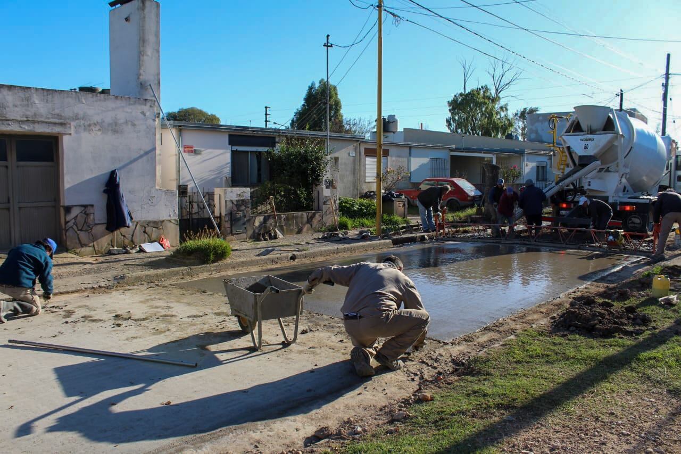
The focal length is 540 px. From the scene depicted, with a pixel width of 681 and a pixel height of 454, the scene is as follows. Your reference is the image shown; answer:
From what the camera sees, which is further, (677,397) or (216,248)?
(216,248)

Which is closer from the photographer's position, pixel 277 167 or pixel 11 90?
pixel 11 90

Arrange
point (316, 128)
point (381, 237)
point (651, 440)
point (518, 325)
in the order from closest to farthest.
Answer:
point (651, 440) → point (518, 325) → point (381, 237) → point (316, 128)

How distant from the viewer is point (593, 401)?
429 cm

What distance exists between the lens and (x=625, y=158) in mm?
15320

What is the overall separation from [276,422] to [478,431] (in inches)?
61.0

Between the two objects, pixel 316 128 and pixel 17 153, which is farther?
pixel 316 128

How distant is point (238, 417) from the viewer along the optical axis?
170 inches

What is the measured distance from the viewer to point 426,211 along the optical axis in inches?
658

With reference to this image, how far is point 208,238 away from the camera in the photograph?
12.2 meters

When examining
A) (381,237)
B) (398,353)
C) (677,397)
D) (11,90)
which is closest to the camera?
(677,397)

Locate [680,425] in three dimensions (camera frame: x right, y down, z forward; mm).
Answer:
(2453, 1431, 3857)

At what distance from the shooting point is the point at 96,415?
425 centimetres

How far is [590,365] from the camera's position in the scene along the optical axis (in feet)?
16.7

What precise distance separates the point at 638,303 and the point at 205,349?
5.83m

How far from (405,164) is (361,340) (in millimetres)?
22738

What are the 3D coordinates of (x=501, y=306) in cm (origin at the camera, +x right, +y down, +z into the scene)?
(236, 117, 782)

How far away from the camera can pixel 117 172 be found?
475 inches

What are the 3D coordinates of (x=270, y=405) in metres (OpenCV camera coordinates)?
(-0.60, 1.52, 4.55)

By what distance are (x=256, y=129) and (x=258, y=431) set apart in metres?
16.4

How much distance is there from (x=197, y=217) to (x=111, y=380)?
9.54 m

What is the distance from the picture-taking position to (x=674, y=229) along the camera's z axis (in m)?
12.5

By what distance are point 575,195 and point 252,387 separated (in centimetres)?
1389
